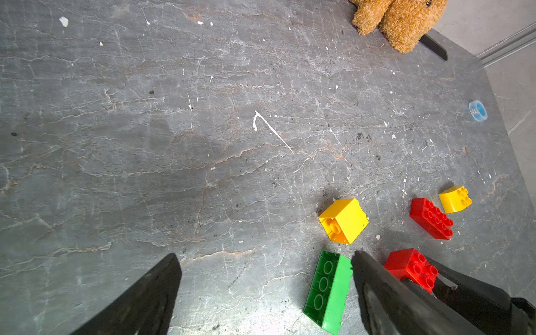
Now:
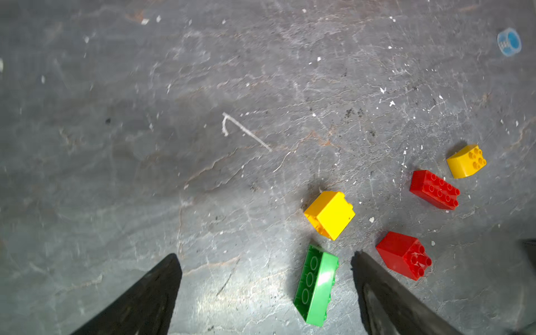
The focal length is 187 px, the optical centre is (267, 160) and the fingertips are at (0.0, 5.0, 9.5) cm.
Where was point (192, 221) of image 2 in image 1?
[214, 204]
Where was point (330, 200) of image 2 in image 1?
[347, 204]
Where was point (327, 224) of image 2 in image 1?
[344, 226]
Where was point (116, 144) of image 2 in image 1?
[155, 114]
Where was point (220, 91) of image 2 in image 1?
[255, 92]
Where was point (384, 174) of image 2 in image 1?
[388, 195]
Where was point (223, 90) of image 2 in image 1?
[257, 91]
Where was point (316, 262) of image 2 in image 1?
[331, 266]
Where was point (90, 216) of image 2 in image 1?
[114, 177]
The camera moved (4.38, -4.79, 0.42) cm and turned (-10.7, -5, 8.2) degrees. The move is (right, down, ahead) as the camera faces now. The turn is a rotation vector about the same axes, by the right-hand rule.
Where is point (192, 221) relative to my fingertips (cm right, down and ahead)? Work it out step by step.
Match in image 1: (214, 204)
Lens distortion: small
Without the rotation = (214, 204) rotated by (10.7, 5, -8.2) degrees = (236, 173)
Disparity in y = 173 − 221 = -48 px
Pixels from centre = 173 − 160 = 13 px
Depth = (focal length × move down − pixels from centre × move ahead) ÷ disparity = (187 × (-4.79) − 13 × 0.42) ÷ (-48) = (-895.73 − 5.46) ÷ (-48) = -901.19 ÷ (-48) = 18.8 cm
Right of the camera ≈ -7.5 cm
Down from the camera ≈ 5.8 cm
From the fingertips = (right, down, depth) − fingertips = (-7.5, 5.8, 18.8) − (0.0, 5.0, 9.5) = (-7.5, 0.8, 9.3) cm
Would closing now pinch that exact spot? no
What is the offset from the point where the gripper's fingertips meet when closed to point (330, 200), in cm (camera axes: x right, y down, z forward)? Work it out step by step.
Match in image 1: (347, 204)
Lens distortion: small
Without the rotation = (347, 204) rotated by (10.7, 5, -8.2) degrees = (368, 156)
Disparity in y = 156 − 200 = -44 px
Pixels from centre = 156 − 160 = -4 px
Depth = (focal length × move down − pixels from centre × move ahead) ÷ disparity = (187 × (-4.79) − (-4) × 0.42) ÷ (-44) = (-895.73 − (-1.68)) ÷ (-44) = -894.05 ÷ (-44) = 20.3 cm
Right of the camera ≈ 6.9 cm
Down from the camera ≈ 4.0 cm
From the fingertips = (right, down, depth) − fingertips = (6.9, 4.0, 20.3) − (0.0, 5.0, 9.5) = (6.9, -1.0, 10.8) cm
Would closing now pinch that exact spot? no
